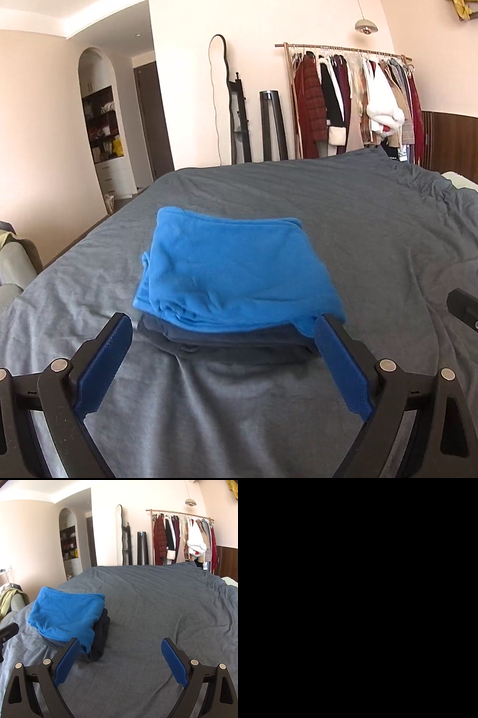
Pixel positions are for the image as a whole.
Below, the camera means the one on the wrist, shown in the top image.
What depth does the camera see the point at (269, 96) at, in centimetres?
156.2 cm

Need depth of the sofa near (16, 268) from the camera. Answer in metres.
0.664 m

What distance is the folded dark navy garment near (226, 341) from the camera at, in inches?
11.6 in

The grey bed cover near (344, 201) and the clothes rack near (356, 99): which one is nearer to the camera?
the grey bed cover

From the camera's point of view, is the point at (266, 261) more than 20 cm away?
yes

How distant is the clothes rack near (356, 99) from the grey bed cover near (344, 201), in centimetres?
100.3 cm

